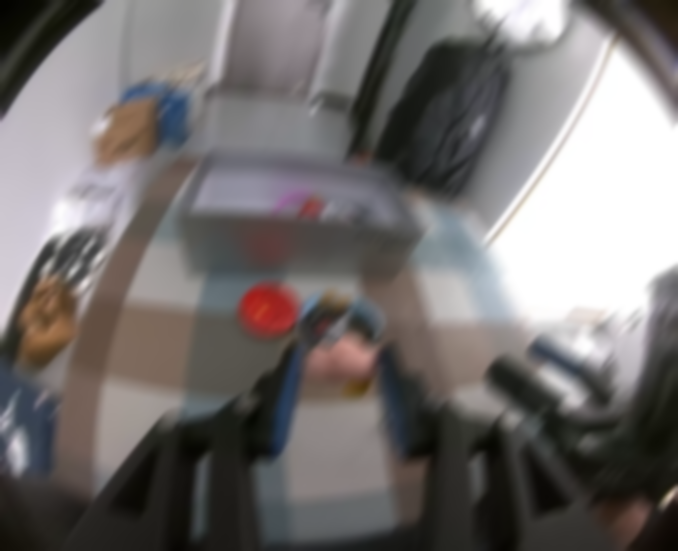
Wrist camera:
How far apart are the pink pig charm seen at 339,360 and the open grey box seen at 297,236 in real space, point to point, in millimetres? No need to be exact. 94
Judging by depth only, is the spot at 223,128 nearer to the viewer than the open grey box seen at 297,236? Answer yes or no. no
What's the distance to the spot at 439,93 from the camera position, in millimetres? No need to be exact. 362
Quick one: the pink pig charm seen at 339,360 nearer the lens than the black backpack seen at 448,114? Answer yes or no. yes
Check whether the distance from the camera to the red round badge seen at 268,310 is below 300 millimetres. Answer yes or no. yes
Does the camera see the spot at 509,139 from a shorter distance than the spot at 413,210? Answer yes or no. no
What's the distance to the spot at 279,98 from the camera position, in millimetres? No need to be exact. 1811
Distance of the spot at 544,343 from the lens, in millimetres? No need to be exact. 161
